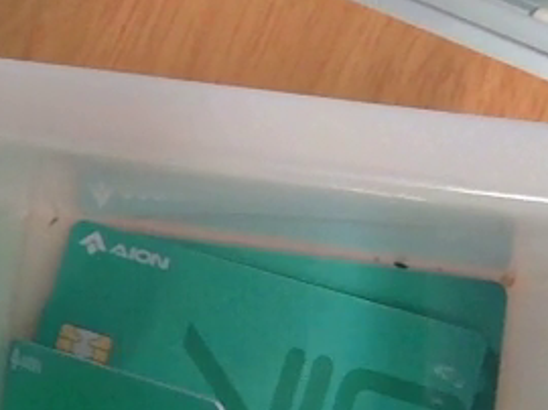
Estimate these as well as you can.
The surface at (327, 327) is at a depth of 0.16 m.
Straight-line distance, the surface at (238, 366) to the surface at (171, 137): 0.08 m.
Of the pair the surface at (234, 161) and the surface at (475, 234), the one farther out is the surface at (475, 234).
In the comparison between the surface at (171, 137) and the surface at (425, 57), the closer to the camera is the surface at (171, 137).
